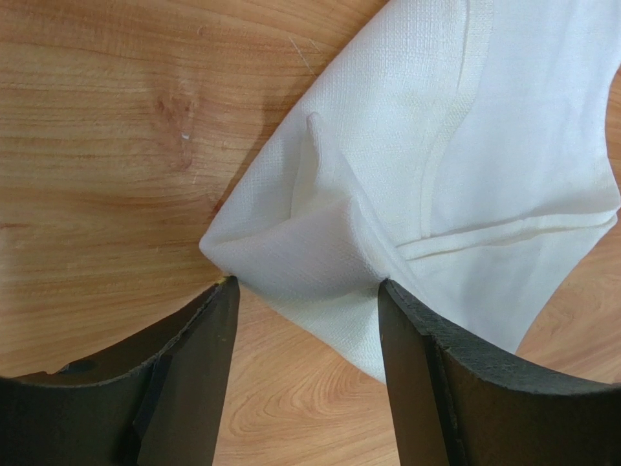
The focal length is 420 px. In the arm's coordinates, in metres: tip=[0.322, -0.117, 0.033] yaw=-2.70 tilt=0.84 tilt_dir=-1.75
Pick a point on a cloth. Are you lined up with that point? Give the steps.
Cloth: pixel (429, 180)
Where the gripper would land if lowered straight down: (302, 287)
Error right in the picture ≈ 0.083 m
Error up in the picture ≈ 0.034 m
Picture right, in the arm's axes = (cos(yaw), sin(yaw)) = (cos(-2.70), sin(-2.70)) = (-0.904, -0.427)
Picture up, in the arm's axes = (-sin(yaw), cos(yaw)) = (0.427, -0.904)
Move = error right · picture right + error up · picture up = 0.083 · (-0.904, -0.427) + 0.034 · (0.427, -0.904) = (-0.061, -0.066) m
Goal = tip + move = (0.322, -0.117) + (-0.061, -0.066) = (0.261, -0.183) m
Length of the move = √((-0.061)² + (-0.066)²) = 0.090 m
Lined up (within 0.02 m)? 0.090 ≥ 0.02, so no
